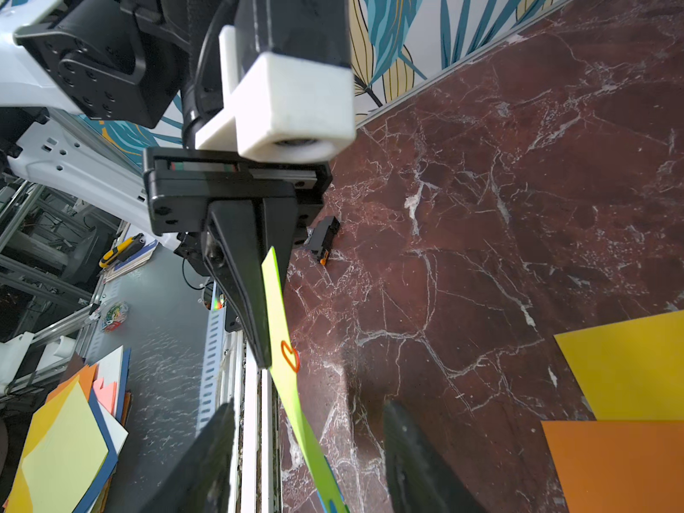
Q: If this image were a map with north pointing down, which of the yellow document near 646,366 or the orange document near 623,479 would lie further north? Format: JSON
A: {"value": "the orange document"}
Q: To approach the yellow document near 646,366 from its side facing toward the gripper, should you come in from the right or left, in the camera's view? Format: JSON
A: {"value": "left"}
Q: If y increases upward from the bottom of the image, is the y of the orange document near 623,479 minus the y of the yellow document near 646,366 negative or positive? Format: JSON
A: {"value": "negative"}
